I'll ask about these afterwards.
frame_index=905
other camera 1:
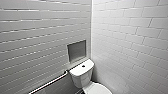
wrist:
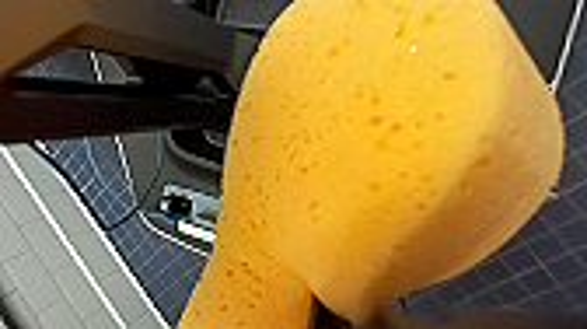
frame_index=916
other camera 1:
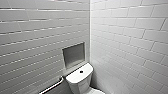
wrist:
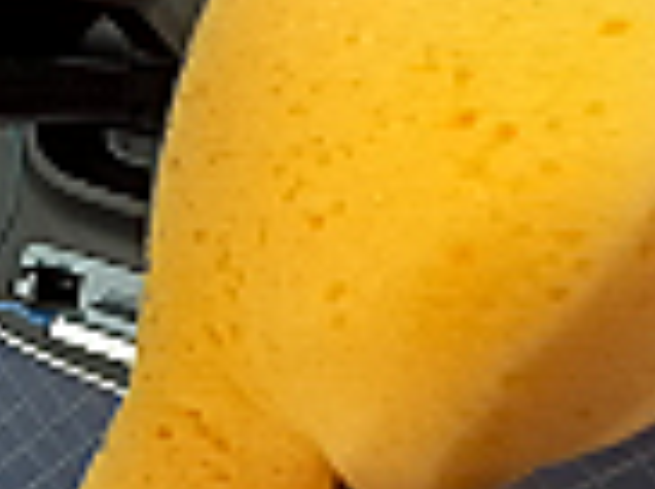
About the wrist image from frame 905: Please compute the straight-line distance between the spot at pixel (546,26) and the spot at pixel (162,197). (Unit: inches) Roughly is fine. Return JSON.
{"estimate_in": 20}
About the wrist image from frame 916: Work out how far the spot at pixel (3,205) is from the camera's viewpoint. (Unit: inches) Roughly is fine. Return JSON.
{"estimate_in": 18}
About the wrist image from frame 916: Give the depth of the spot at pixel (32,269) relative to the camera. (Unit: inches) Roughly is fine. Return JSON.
{"estimate_in": 17}
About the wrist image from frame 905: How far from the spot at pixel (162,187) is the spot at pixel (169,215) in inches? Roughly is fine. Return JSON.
{"estimate_in": 2}
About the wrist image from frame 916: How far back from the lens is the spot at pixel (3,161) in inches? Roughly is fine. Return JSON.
{"estimate_in": 17}
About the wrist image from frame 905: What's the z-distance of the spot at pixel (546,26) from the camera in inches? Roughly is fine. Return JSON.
{"estimate_in": 12}
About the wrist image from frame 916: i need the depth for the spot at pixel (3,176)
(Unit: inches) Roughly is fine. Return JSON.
{"estimate_in": 18}
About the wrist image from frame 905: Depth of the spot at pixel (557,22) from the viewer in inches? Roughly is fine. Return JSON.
{"estimate_in": 12}
